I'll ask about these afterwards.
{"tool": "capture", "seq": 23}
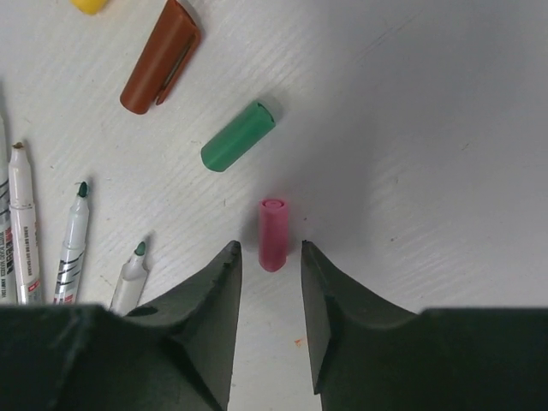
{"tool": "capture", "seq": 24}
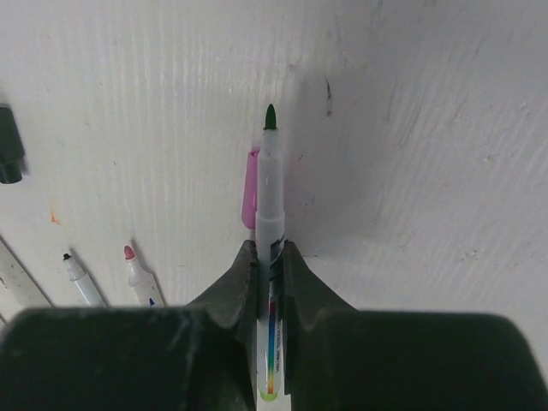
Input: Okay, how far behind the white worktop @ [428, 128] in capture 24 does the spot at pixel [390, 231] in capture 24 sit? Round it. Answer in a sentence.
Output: The depth gap between the white worktop @ [428, 128] in capture 24 and the farther spot at pixel [390, 231] in capture 24 is 2 centimeters.
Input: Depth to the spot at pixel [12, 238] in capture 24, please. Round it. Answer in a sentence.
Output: Relative to the camera, the spot at pixel [12, 238] in capture 24 sits at a depth of 18 centimeters.
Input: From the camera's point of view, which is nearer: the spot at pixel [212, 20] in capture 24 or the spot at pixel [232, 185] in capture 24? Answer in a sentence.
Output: The nearer to the camera, of the spot at pixel [212, 20] in capture 24 and the spot at pixel [232, 185] in capture 24, is the spot at pixel [212, 20] in capture 24.
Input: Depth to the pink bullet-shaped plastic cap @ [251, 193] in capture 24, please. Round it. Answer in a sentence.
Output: From the lens, the pink bullet-shaped plastic cap @ [251, 193] in capture 24 is about 14 centimeters away.
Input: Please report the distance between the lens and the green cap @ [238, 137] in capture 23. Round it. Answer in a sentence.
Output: The depth of the green cap @ [238, 137] in capture 23 is 12 centimeters.
